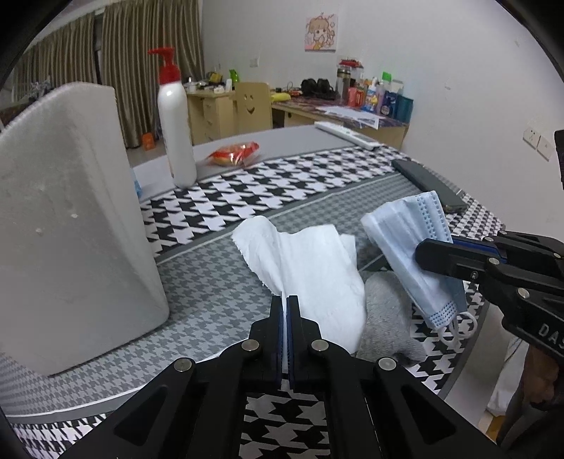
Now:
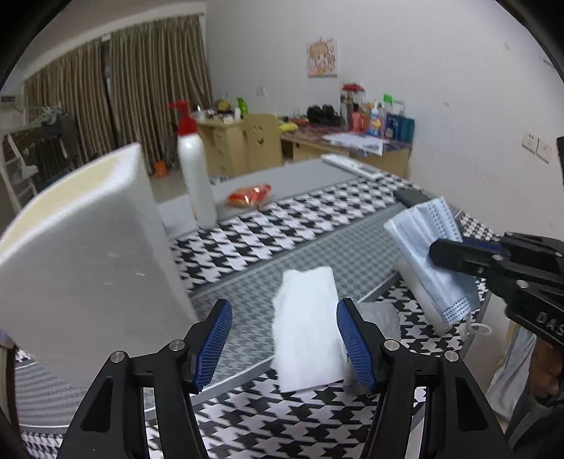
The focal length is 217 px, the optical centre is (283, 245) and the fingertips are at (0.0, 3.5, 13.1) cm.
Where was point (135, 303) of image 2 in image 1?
[72, 259]
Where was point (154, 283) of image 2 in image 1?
[92, 232]
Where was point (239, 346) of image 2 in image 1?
[210, 322]
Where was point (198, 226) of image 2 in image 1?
[175, 184]
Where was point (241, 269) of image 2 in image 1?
[218, 230]
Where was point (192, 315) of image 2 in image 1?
[154, 281]
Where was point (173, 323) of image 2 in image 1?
[122, 286]
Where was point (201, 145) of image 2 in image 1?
[184, 96]
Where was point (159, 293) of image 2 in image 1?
[99, 247]
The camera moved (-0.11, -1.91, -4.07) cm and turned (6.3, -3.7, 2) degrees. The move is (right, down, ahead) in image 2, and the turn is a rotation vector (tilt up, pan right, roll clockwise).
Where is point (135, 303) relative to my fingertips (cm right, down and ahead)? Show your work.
In image 1: (72, 259)
Lens distortion: too large to triangulate
Estimated depth: about 11.2 cm
Right of the camera: about -9.4 cm
Down from the camera: about 3.7 cm
From the fingertips = (right, down, depth) - fingertips = (-9.4, 3.7, 11.2) - (0.0, 3.5, 13.1) = (-9.4, 0.2, -1.9) cm
Between the fingers? no
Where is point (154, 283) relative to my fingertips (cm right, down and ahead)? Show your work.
In image 1: (92, 232)
Lens distortion: too large to triangulate
Estimated depth: about 11.5 cm
Right of the camera: about -7.9 cm
Down from the camera: about 2.3 cm
From the fingertips = (right, down, depth) - fingertips = (-7.9, 2.3, 11.5) - (0.0, 3.5, 13.1) = (-7.9, -1.2, -1.6) cm
Between the fingers? no
